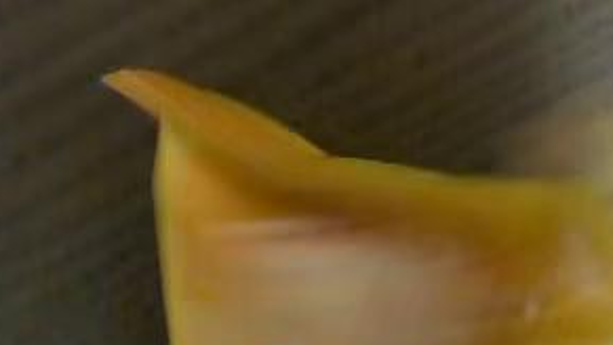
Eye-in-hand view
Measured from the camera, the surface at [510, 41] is 8.6 cm away.
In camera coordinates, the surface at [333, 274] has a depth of 8.1 cm.
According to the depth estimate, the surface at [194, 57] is 8.9 cm from the camera.
